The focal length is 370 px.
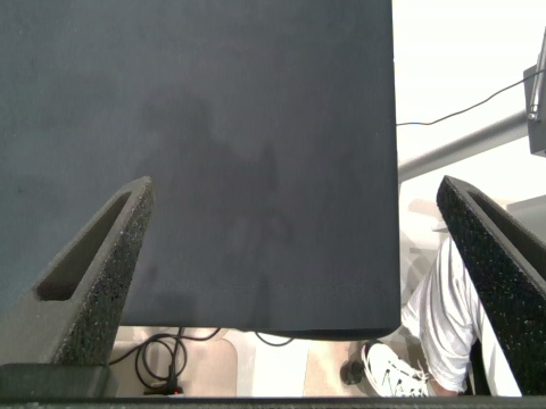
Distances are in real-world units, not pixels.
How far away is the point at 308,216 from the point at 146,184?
27.1 centimetres

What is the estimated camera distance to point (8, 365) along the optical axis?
0.062m

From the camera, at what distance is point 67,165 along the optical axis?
0.314 metres

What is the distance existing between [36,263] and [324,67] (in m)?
0.342

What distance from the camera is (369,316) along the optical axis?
0.376 metres

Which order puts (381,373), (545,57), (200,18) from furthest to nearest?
1. (381,373)
2. (545,57)
3. (200,18)

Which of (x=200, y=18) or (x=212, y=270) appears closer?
(x=212, y=270)

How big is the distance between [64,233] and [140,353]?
79.1 cm

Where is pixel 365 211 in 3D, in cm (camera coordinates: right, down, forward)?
(9.8, 0.8, 39.6)

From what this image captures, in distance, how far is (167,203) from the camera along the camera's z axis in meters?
0.335

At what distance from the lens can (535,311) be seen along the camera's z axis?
0.268 ft

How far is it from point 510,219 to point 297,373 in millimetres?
1149

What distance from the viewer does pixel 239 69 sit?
381 mm

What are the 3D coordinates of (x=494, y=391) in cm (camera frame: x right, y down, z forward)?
(46.3, 39.2, 78.0)

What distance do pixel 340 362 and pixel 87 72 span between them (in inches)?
44.11

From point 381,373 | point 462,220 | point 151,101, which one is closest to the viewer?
point 462,220

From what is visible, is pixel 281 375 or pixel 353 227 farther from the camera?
pixel 281 375

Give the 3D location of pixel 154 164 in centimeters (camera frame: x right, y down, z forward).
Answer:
(-11.0, -3.7, 33.7)

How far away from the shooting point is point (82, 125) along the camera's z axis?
323 millimetres

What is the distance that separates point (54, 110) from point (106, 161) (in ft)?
0.208

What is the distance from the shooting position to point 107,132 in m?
0.329

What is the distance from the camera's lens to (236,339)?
1089 mm

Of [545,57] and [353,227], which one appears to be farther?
[545,57]
